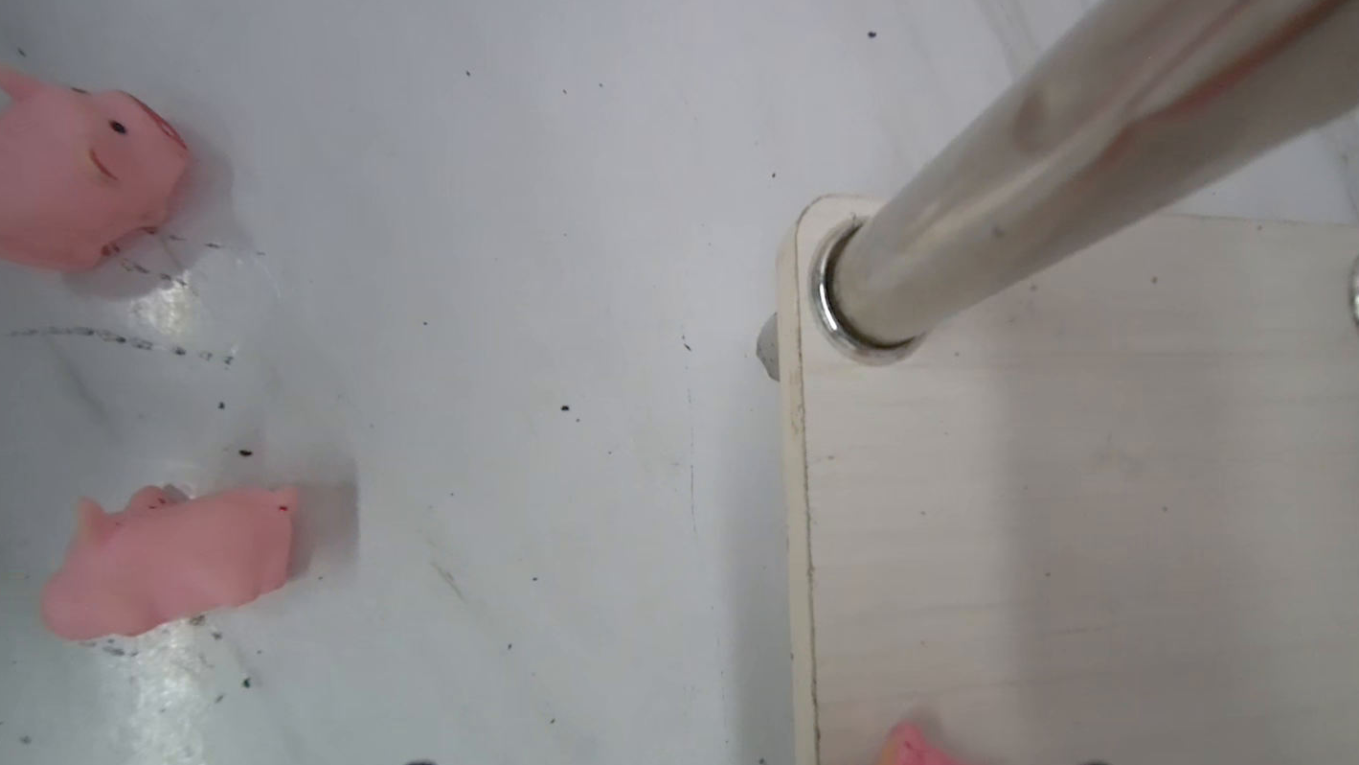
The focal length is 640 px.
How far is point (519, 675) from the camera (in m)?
0.186
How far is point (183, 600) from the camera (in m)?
0.147
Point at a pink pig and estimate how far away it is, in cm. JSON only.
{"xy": [62, 174], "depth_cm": 14.8}
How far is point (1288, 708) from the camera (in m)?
0.166
